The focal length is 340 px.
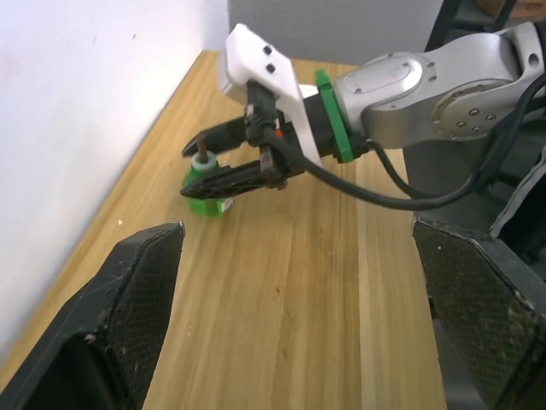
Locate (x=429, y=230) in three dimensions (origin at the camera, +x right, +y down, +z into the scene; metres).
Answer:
(0.045, 0.008, 0.095)

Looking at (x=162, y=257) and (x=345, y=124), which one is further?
(x=345, y=124)

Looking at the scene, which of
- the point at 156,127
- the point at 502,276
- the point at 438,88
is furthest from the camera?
the point at 156,127

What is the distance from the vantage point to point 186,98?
45.5 centimetres

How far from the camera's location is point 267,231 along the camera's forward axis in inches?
12.85

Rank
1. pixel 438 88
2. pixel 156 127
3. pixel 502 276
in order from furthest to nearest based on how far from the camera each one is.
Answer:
1. pixel 156 127
2. pixel 438 88
3. pixel 502 276

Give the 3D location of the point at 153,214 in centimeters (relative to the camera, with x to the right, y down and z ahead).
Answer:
(-11.5, 1.2, 33.1)

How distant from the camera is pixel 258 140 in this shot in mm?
207

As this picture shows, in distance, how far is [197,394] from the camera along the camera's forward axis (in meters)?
0.24

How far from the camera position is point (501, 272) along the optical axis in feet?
0.22

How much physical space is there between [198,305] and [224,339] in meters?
0.04

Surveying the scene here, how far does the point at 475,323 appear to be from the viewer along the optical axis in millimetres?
73

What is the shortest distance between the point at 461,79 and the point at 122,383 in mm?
238

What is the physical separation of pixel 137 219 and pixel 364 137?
0.22 m

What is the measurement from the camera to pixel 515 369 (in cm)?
6.2

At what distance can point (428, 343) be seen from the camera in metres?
0.26

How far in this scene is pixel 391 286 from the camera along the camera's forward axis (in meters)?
0.29

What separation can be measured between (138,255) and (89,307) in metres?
0.01

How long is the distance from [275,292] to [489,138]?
198mm

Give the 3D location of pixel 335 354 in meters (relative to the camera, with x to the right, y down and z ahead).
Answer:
(0.050, 0.117, 0.257)

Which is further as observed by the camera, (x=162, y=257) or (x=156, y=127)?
(x=156, y=127)

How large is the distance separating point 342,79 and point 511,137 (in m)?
0.12

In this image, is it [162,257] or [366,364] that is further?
[366,364]
